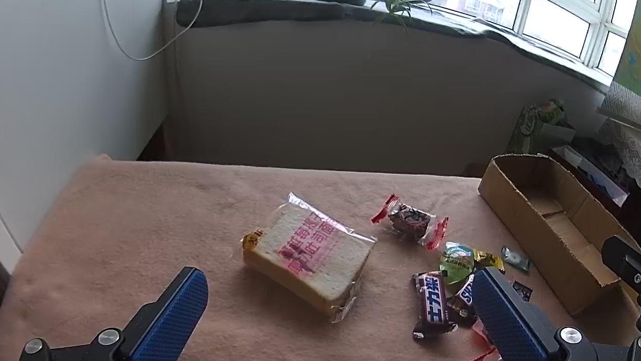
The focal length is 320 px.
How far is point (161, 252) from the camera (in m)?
0.291
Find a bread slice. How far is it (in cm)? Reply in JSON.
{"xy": [302, 252], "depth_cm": 28.7}
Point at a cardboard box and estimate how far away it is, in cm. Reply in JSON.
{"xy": [572, 240], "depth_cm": 39.1}
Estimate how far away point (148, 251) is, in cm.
28.8
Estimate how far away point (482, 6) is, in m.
1.431
